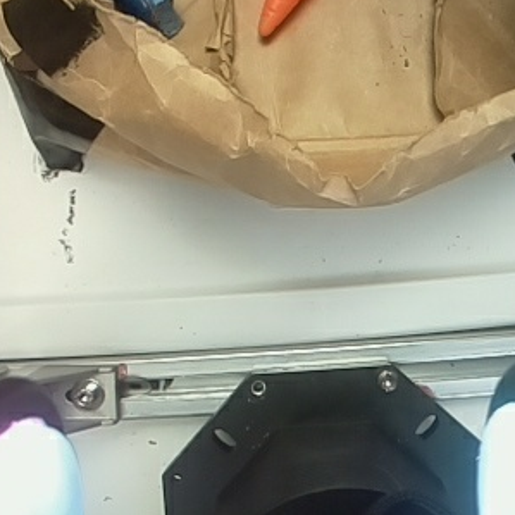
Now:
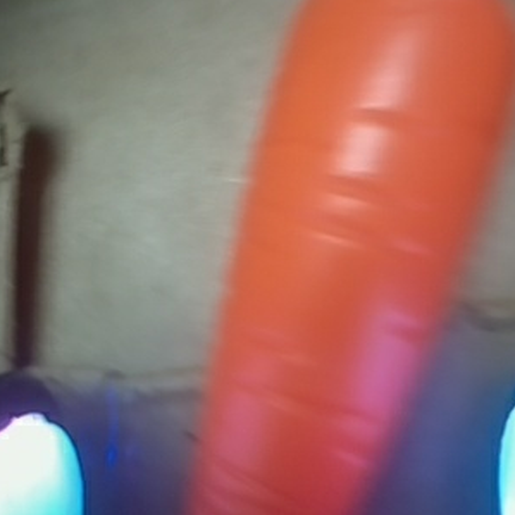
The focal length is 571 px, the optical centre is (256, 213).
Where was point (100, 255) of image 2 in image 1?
out of view
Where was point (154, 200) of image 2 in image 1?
out of view
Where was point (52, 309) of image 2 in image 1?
out of view
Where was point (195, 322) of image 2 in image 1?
out of view
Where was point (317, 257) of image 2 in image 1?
out of view
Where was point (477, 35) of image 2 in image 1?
out of view
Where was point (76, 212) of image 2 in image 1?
out of view
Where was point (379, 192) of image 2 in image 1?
out of view
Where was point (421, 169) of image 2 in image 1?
out of view
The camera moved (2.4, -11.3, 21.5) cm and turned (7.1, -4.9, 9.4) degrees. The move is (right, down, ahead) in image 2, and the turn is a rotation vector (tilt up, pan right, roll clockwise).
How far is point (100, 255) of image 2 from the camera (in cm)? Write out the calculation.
In image 1: out of view, so can't triangulate
Depth by eye ≈ 8.0 cm
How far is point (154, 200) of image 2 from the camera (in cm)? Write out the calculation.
In image 1: out of view, so can't triangulate
Depth by eye ≈ 8.0 cm
